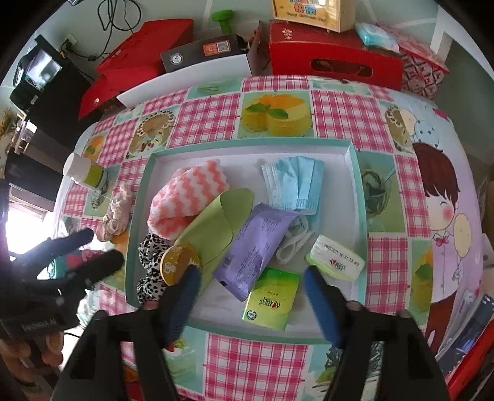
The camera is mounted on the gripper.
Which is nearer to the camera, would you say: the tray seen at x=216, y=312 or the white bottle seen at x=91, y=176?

tray

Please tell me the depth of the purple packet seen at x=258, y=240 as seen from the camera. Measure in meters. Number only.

0.189

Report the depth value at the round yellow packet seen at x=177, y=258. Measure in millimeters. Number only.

193

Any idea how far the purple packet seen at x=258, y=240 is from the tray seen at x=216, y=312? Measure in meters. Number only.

0.106

